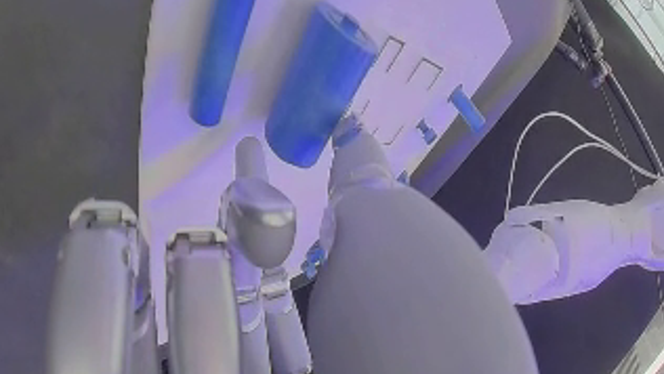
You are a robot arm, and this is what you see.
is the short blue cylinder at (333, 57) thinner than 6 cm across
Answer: yes
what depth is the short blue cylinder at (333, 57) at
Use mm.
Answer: 108
